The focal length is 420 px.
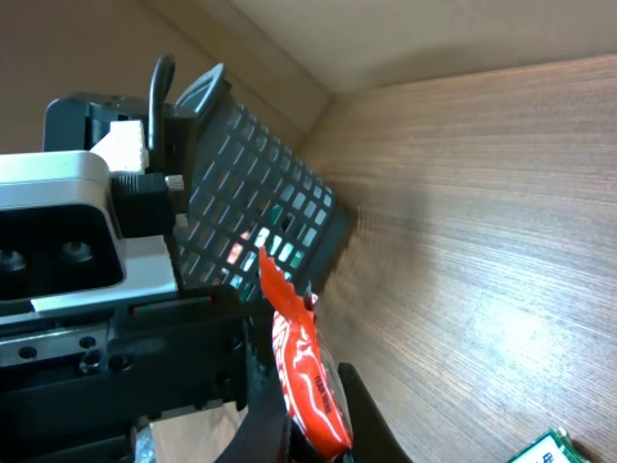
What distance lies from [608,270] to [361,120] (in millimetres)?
530

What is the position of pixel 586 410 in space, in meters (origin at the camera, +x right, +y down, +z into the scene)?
(0.196, 0.127, 0.288)

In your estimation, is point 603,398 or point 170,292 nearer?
point 170,292

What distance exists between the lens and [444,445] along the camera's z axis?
1.159 ft

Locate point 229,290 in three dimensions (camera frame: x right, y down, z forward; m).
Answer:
(-0.035, 0.026, 0.184)

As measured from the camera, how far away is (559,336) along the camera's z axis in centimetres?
32.6

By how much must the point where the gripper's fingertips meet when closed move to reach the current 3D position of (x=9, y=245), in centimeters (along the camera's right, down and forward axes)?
(-8.5, -3.1, 2.3)

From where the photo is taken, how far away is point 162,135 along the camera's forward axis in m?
0.187

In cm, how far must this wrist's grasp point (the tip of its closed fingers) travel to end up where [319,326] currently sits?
47.9

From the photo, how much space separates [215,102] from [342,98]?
0.453 m

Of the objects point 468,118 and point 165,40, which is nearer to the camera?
point 468,118

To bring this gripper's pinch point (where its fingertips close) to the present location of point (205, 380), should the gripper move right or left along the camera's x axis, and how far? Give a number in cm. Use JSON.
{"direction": "left", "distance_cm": 4.2}

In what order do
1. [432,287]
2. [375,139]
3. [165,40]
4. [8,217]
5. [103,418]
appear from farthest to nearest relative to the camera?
[165,40]
[375,139]
[432,287]
[103,418]
[8,217]

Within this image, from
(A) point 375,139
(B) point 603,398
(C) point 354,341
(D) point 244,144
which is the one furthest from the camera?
(A) point 375,139

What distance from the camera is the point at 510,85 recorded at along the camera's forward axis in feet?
1.682

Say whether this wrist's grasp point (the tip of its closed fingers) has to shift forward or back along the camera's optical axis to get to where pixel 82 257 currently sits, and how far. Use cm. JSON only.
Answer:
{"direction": "forward", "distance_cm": 3.3}

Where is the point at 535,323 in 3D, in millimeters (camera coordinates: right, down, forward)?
(191, 77, 345)

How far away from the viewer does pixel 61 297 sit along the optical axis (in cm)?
15.4

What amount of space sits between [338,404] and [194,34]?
86.6cm

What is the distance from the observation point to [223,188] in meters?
0.527

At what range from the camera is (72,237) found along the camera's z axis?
0.122m

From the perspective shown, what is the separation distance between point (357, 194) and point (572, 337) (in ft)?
1.269

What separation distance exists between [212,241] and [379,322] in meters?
0.229

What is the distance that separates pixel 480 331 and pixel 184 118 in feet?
1.038

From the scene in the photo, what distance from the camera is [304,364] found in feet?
0.249

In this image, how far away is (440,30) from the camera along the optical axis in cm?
55.0

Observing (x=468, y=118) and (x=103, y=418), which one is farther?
(x=468, y=118)
